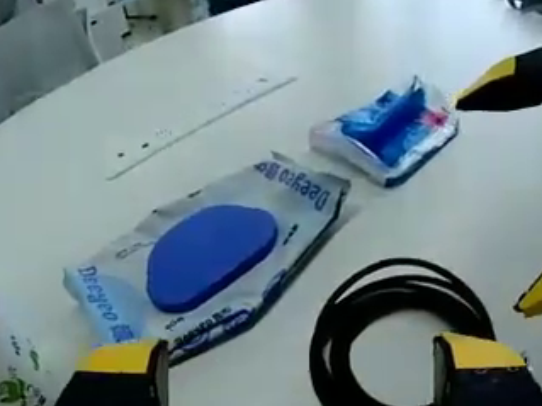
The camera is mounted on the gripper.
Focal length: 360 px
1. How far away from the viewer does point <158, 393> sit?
8.7 cm.
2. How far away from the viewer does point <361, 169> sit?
31.9 cm.
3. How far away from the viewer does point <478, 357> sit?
8.3 cm.
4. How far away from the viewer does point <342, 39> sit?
60.0 cm.
